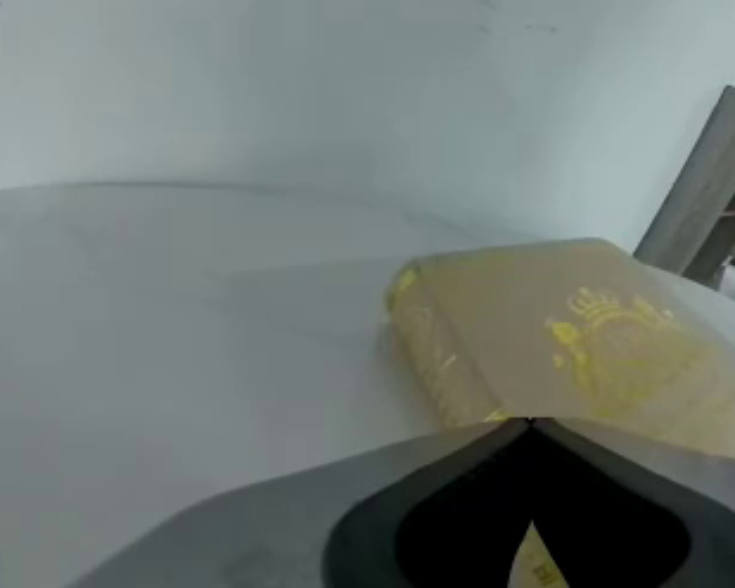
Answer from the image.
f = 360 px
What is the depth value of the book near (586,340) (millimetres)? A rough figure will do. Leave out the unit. 137
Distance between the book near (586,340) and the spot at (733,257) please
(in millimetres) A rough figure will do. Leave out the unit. 1436
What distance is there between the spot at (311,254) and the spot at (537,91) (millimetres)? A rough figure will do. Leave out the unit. 297
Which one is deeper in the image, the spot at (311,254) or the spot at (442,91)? spot at (442,91)
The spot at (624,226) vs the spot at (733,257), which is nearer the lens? spot at (624,226)
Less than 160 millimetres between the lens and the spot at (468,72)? nope
